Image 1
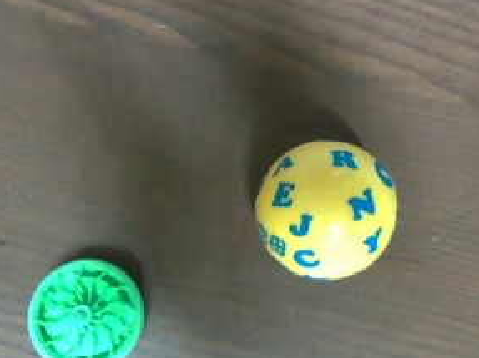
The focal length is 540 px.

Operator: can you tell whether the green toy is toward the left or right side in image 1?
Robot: left
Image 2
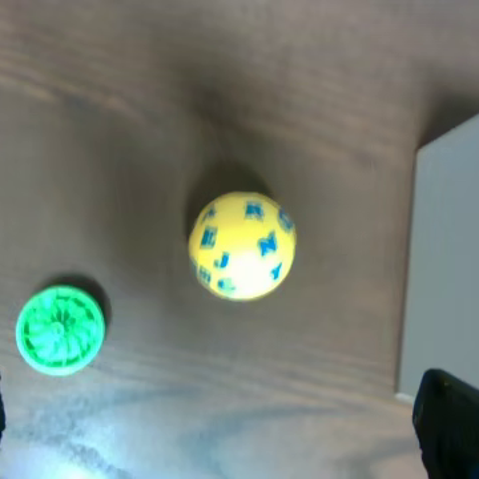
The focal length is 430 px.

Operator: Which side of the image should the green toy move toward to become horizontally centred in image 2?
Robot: right
